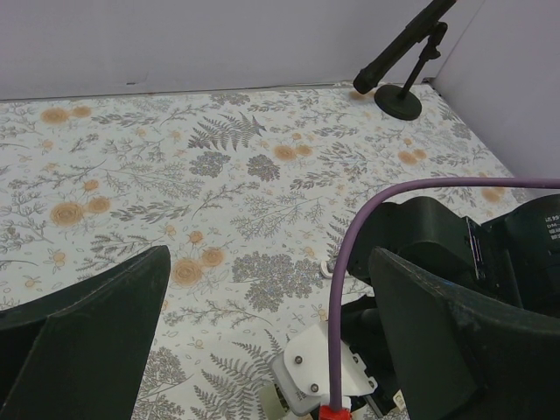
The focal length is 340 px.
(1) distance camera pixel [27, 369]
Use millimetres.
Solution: 64
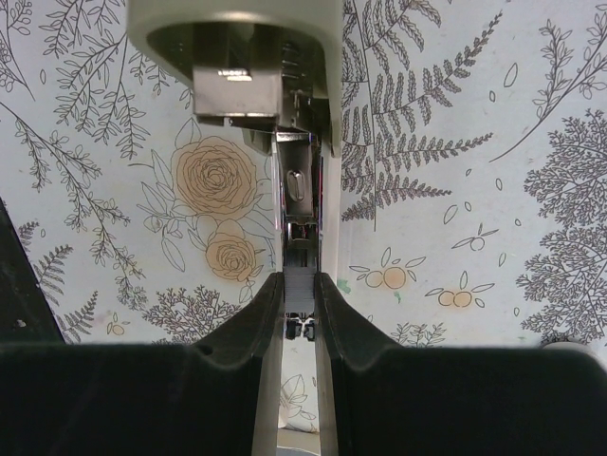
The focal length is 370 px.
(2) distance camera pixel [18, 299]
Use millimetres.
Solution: 216
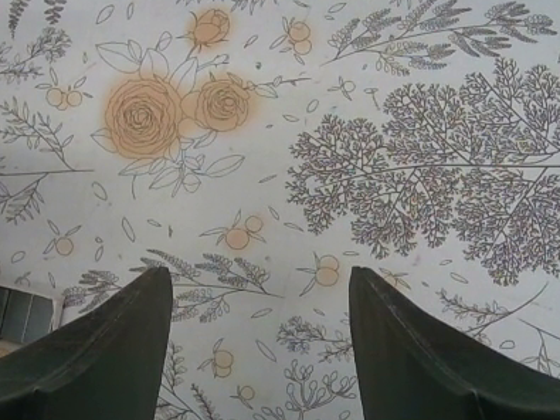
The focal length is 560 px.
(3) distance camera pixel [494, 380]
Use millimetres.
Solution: 75
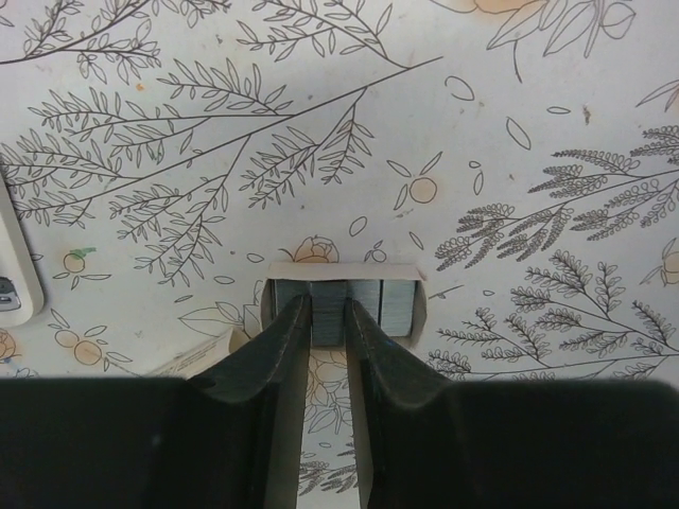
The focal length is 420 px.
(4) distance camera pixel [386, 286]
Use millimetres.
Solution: 151
